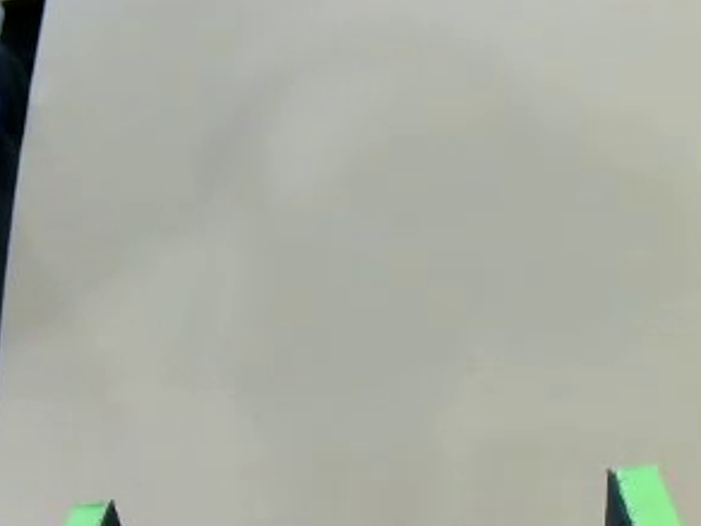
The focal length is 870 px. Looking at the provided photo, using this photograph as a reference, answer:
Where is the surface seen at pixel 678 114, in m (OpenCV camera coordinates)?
(0.193, -0.088, 0.485)

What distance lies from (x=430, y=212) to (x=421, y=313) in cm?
5.9

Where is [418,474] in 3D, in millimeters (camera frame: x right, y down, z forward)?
(35, 109, 439)

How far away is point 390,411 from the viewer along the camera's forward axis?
452 millimetres

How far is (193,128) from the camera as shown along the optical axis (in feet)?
1.735

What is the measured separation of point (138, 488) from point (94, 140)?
221 mm

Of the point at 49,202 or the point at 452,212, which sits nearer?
the point at 452,212

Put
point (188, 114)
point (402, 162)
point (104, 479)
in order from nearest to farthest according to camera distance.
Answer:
point (104, 479) < point (402, 162) < point (188, 114)

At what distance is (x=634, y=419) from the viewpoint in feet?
1.415

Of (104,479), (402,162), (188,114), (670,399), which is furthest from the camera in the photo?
(188,114)

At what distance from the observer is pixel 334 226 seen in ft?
1.616

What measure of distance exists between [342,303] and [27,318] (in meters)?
0.192

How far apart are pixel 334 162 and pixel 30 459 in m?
0.248

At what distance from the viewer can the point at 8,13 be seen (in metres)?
1.642

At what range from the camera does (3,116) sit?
0.690m

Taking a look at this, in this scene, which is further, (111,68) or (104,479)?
(111,68)

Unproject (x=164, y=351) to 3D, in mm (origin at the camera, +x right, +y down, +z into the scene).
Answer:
(-105, 50, 482)

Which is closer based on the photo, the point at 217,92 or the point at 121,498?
the point at 121,498

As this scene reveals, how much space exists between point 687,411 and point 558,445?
0.071 meters

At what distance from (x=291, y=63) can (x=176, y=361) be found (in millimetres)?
196

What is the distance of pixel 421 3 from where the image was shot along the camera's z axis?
535 millimetres

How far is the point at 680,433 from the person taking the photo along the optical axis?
42.5 centimetres

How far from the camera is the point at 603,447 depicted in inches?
16.89
